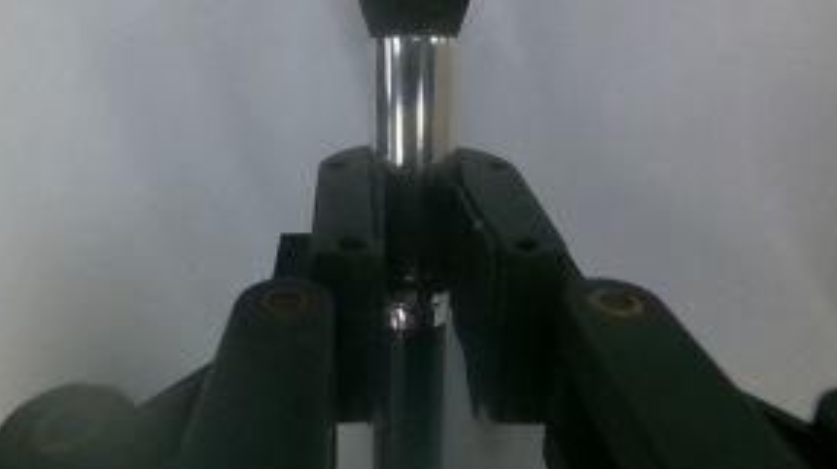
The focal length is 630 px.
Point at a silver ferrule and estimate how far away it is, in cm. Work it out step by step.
Location: (412, 53)
Endpoints: (414, 36), (414, 170)
Size in the image = 170 - 36 = 134 px
Real size: about 2.0 cm
Depth = focal length * real size / size in the image = 630 * 2.0 / 134 = 9.4 cm
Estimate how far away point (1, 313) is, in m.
0.150
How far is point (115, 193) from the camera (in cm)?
14.5
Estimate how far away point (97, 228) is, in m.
0.146
